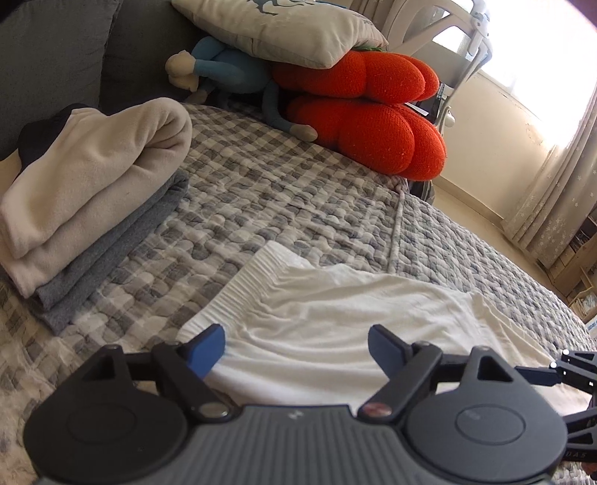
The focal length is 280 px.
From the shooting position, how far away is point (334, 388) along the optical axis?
0.148m

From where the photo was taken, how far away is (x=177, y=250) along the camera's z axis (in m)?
0.218

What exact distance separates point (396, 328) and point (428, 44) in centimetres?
101.6

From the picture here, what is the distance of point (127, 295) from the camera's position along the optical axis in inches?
6.85

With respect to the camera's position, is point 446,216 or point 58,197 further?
point 446,216

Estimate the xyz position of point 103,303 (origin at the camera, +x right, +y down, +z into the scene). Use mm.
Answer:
(-135, 28, 162)

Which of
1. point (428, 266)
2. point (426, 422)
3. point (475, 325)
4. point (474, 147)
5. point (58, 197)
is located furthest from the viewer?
point (474, 147)

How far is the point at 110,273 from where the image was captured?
18.2 centimetres

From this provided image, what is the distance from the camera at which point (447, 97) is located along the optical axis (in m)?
0.897

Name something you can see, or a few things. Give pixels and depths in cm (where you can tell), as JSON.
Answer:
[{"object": "blue plush doll", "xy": [224, 70], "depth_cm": 39.7}, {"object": "white garment", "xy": [335, 318], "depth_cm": 19.2}, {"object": "pillow", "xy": [282, 26], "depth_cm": 34.6}, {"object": "ribbed elastic band", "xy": [242, 284]}, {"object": "checked quilt", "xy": [261, 194], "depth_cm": 32.0}]

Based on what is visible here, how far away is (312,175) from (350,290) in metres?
0.238

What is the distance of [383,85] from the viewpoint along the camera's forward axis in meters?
0.412

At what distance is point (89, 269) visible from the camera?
0.162 metres

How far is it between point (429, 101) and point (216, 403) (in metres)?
1.141

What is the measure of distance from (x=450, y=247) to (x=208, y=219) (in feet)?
1.034

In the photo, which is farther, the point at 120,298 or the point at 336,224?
the point at 336,224

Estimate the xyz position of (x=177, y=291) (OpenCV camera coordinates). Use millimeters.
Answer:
(-85, 21, 190)

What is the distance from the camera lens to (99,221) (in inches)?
6.21
